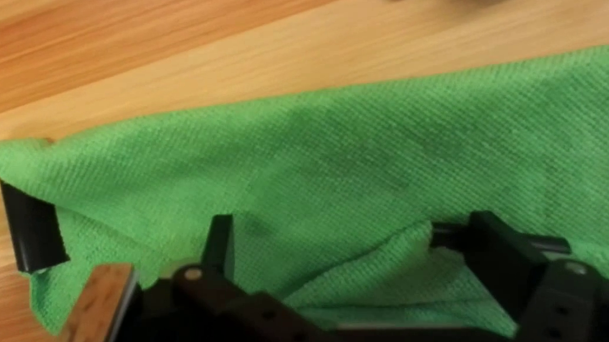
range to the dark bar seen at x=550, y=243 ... 6.2 in
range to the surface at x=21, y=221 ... 6.8 in
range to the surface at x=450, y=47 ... 6.6 in
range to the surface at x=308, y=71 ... 6.7 in
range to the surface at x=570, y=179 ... 6.4 in
